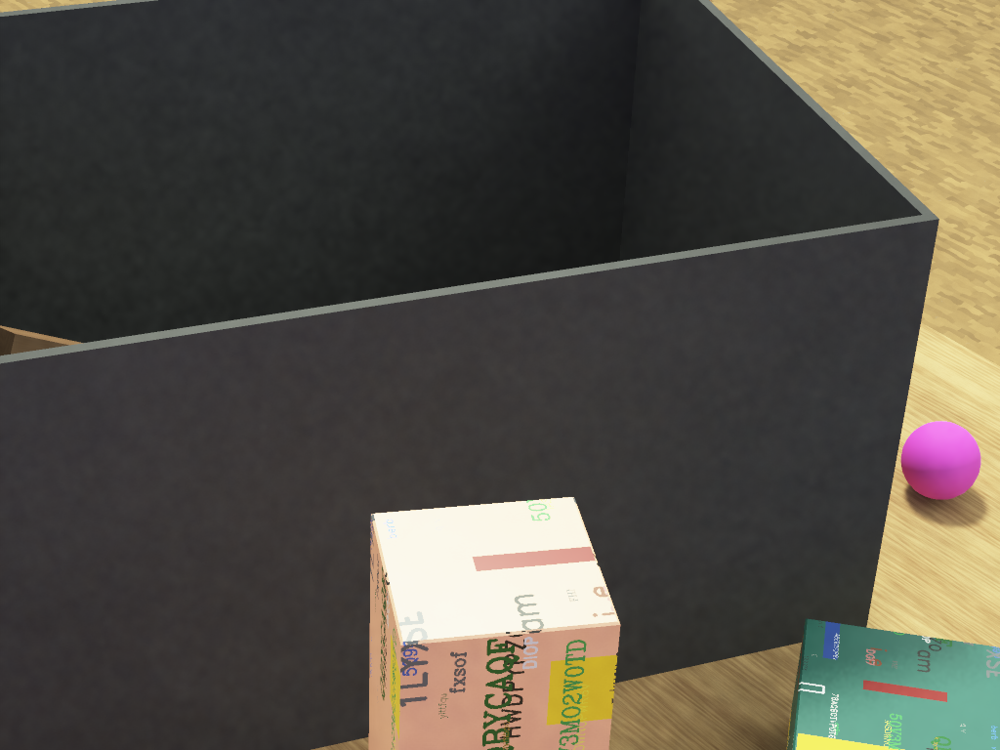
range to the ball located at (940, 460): 1056 mm
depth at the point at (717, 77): 1042 mm
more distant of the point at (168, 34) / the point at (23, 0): the point at (23, 0)
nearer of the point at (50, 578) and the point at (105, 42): the point at (50, 578)
